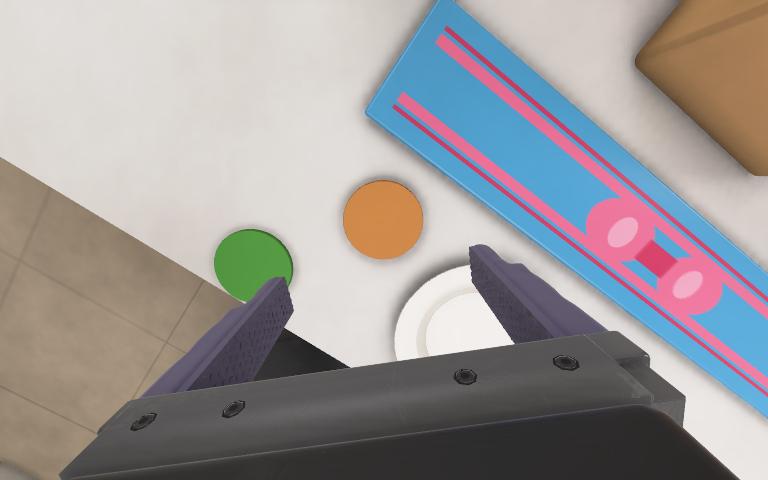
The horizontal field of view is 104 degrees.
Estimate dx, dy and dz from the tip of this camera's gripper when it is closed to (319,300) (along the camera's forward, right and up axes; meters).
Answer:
(0.189, -0.076, -0.050)

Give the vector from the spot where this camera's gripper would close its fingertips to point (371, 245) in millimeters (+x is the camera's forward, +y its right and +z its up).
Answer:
(160, -11, 18)

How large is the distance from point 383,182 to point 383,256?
0.274ft

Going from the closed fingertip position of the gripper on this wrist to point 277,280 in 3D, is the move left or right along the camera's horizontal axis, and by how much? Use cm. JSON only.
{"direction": "left", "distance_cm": 5.9}

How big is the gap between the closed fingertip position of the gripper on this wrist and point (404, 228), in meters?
0.162

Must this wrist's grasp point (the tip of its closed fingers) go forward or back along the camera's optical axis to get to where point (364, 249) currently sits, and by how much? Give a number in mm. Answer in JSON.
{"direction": "forward", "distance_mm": 161}

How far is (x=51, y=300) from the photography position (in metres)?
1.180

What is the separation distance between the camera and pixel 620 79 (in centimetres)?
31.1

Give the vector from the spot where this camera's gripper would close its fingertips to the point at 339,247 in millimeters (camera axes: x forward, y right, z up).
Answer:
(172, -49, 15)

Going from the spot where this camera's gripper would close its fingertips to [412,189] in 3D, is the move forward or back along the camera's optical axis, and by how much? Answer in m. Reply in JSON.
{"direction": "forward", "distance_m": 0.155}

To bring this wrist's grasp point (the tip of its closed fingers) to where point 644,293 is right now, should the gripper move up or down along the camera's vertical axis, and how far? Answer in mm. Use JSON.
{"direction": "down", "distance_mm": 39}

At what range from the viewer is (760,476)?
44.4 cm

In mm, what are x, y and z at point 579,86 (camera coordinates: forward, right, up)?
(313, 202, 158)

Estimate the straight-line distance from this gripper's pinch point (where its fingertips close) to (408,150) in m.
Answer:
0.191

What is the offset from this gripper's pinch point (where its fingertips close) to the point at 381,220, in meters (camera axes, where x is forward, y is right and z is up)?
(0.153, 0.000, 0.046)

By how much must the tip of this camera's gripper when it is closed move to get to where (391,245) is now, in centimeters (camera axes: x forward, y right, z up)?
(16.0, 1.2, 1.8)

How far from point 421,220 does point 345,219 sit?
0.277 ft

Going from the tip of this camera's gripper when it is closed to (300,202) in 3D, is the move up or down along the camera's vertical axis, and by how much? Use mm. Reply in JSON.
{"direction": "up", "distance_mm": 66}

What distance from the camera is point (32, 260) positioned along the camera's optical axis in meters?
1.138

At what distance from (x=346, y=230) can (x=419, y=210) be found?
0.084 metres
